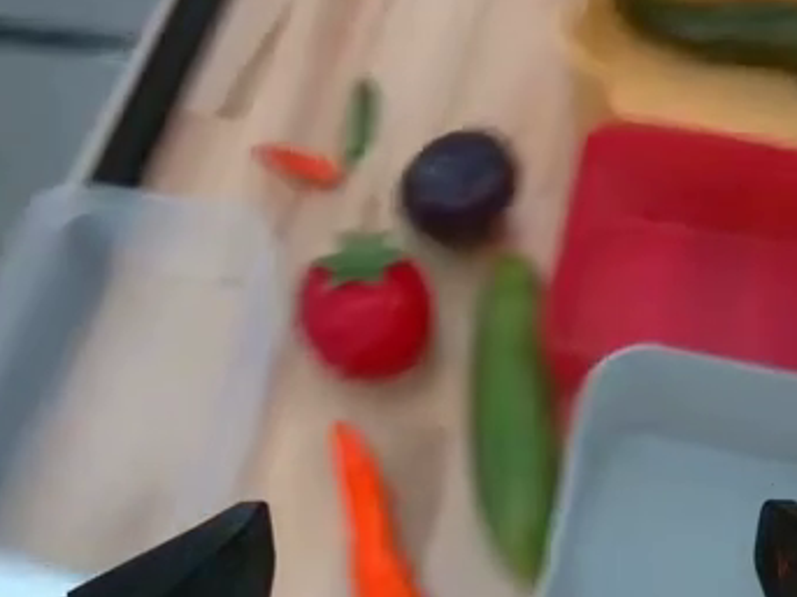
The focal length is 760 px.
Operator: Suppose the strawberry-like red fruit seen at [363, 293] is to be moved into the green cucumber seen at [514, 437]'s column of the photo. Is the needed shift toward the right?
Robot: yes
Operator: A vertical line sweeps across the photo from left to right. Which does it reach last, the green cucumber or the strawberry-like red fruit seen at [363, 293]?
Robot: the green cucumber
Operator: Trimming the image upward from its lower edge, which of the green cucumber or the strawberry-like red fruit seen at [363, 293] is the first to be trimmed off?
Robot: the green cucumber
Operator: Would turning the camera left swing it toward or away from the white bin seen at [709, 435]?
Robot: away from
